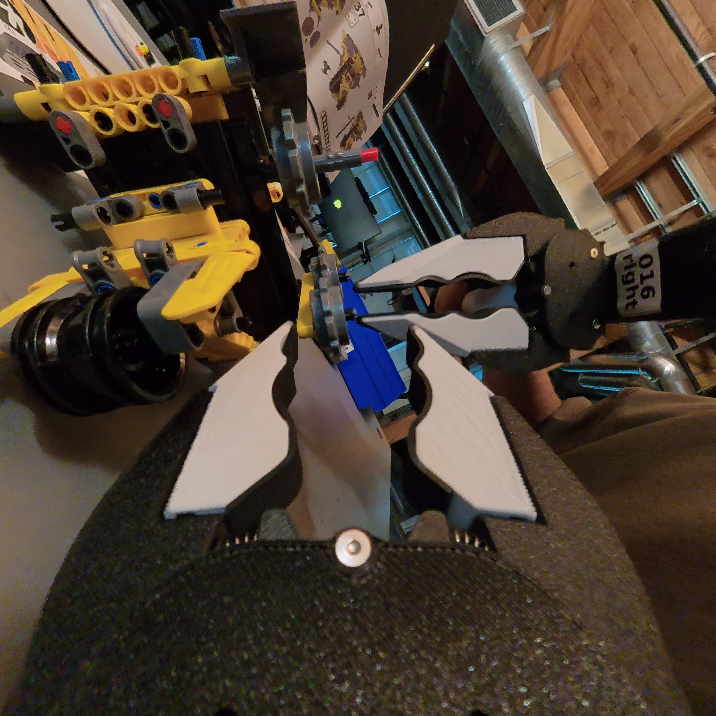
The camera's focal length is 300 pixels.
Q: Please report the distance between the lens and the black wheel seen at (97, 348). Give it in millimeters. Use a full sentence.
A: The black wheel seen at (97, 348) lies at roughly 72 mm from the camera.
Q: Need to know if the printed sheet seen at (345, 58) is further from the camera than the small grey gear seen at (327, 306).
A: Yes.
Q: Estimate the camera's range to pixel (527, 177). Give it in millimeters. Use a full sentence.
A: Pixel (527, 177) appears at a camera distance of 2609 mm.
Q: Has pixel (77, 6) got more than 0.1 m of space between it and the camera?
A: Yes.
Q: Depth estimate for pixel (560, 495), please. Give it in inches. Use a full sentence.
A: The z-distance from the camera to pixel (560, 495) is 2.6 in.
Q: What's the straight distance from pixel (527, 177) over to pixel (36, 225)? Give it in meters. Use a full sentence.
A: Pixel (527, 177) and pixel (36, 225) sit about 3.324 m from each other.
